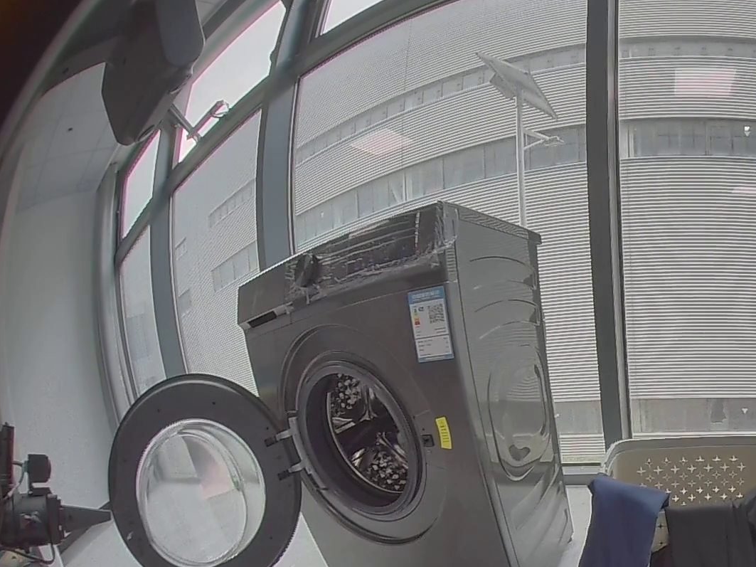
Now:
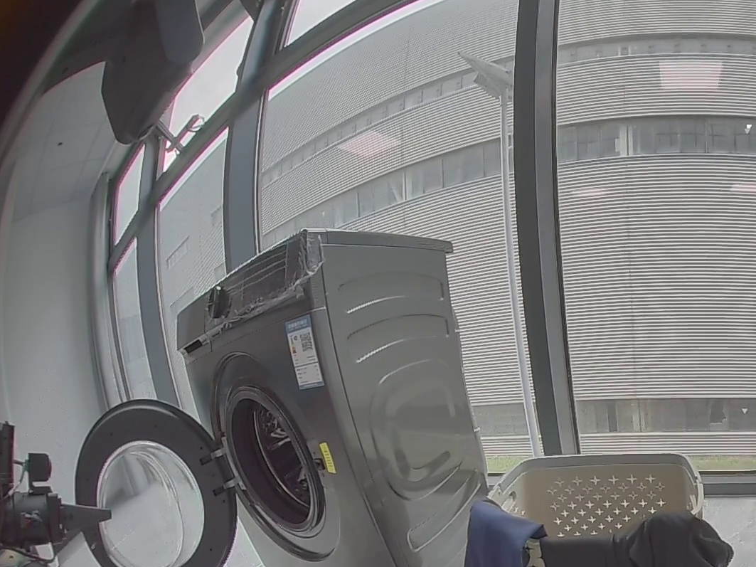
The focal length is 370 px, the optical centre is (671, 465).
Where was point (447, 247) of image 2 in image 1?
[530, 237]
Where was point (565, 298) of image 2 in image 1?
[624, 294]
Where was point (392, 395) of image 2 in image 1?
[502, 374]
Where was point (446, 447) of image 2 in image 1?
[537, 430]
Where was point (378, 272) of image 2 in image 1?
[492, 254]
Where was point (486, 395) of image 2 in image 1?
hidden
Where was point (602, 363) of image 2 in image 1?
[657, 356]
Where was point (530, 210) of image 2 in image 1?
[602, 209]
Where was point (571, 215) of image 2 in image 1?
[632, 215]
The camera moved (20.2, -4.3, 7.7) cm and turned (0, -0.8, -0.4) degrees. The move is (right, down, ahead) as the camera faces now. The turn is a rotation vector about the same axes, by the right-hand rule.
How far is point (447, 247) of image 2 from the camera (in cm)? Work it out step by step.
Same point in image 1: (530, 237)
Lens distortion: too large to triangulate
Estimated depth ≈ 68.0 cm
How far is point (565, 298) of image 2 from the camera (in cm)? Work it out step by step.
Same point in image 1: (624, 294)
Lens distortion: too large to triangulate
Estimated depth ≈ 110.3 cm
